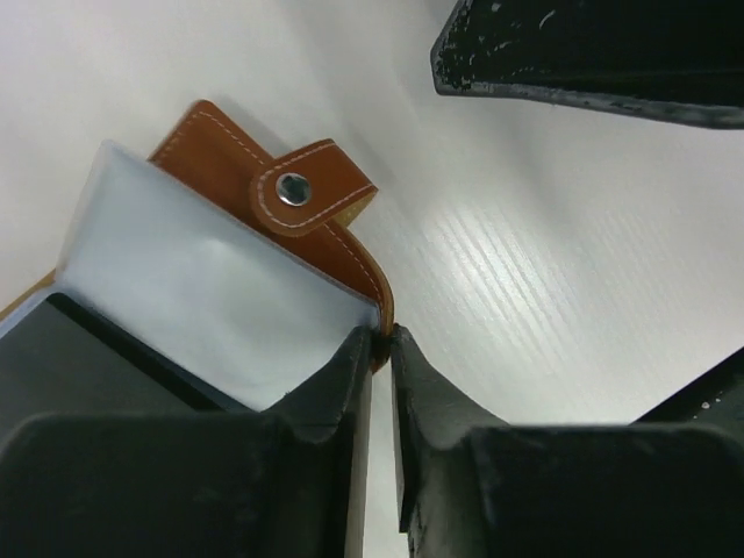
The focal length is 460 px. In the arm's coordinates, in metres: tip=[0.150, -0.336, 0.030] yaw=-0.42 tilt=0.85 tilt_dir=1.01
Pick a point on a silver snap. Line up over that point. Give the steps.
Silver snap: at (293, 186)
Where the gripper would land: (380, 337)
Error right in the image: about -0.027 m
Error up in the image: about 0.046 m
Image right, in the arm's axes = (cos(yaw), sin(yaw)) = (cos(-0.42), sin(-0.42)) = (0.913, -0.408)
Image up, in the arm's axes = (-sin(yaw), cos(yaw)) = (0.408, 0.913)
Move = error right * image right + error up * image up = -0.027 * (0.913, -0.408) + 0.046 * (0.408, 0.913) = (-0.006, 0.053) m
Target = tip + move = (0.150, -0.336) + (-0.006, 0.053) = (0.144, -0.283) m
Distance to move = sqrt((-0.006)^2 + 0.053^2) = 0.053 m
Lined up before the move (within 0.02 m)? 0.053 >= 0.02, so no
